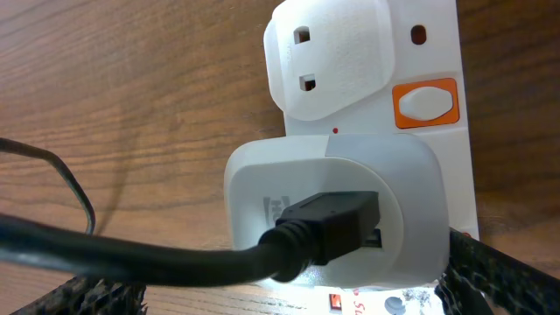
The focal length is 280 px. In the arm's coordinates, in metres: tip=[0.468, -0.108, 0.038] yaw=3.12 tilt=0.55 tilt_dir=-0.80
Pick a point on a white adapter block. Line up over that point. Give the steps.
White adapter block: at (284, 169)
Spot straight below the gripper: (318, 221)
Error right in the picture: about 0.007 m, after correcting for the viewing angle (in raw pixels, the point is left of the landing spot)
Error up in the picture: about 0.031 m
Picture right, in the arm's axes = (cos(yaw), sin(yaw)) = (cos(3.12), sin(3.12)) = (-1.000, 0.022)
Picture up, in the arm's axes = (-sin(yaw), cos(yaw)) = (-0.022, -1.000)
Move = error right * picture right + error up * picture up = 0.007 * (-1.000, 0.022) + 0.031 * (-0.022, -1.000) = (-0.008, -0.031) m
Target = tip + move = (0.468, -0.108) + (-0.008, -0.031) = (0.460, -0.139) m
Distance to move = sqrt((-0.008)^2 + (-0.031)^2) = 0.032 m
Lined up to begin with (within 0.02 m)? 0.032 >= 0.02, so no
